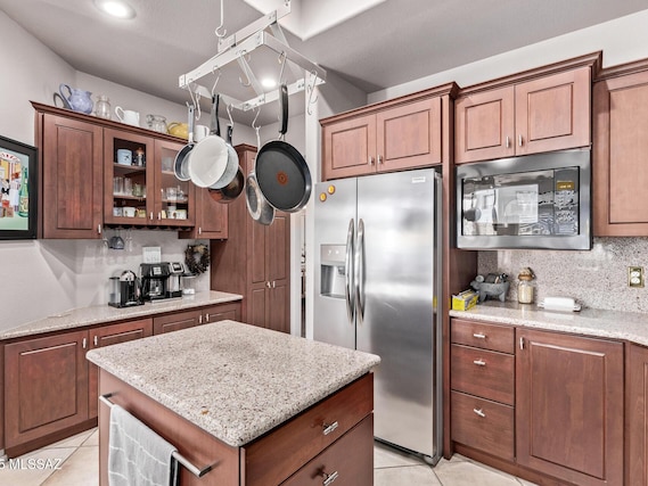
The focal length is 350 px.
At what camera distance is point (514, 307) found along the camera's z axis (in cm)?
232

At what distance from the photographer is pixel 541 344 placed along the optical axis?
194cm

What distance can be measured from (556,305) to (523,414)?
28.3 inches

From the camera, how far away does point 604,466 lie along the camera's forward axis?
1.78 meters

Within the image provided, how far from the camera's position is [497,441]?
82.3 inches

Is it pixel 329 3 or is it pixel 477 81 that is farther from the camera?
pixel 477 81

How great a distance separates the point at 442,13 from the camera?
2.11m

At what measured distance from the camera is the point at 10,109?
224 centimetres

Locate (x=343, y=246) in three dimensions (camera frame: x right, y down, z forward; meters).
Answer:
(0.14, 0.03, 2.56)

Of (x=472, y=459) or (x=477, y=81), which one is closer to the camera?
(x=472, y=459)

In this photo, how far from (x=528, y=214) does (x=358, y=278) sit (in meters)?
1.14

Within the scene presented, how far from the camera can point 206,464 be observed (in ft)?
3.34

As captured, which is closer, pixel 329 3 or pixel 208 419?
pixel 208 419

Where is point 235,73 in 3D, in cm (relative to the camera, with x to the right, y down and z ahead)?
(-74, -141, 290)

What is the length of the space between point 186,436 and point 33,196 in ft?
7.40

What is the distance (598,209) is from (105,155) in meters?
3.44

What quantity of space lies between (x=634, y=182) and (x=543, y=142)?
52 centimetres

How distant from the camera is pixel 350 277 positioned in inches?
96.7

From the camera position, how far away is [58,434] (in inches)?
95.0

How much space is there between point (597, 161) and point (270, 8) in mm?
2158

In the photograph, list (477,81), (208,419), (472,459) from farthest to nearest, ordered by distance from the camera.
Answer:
(477,81)
(472,459)
(208,419)

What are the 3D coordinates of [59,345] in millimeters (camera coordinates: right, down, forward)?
(-1782, 692, 2371)

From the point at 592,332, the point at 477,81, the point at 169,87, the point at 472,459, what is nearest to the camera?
the point at 592,332
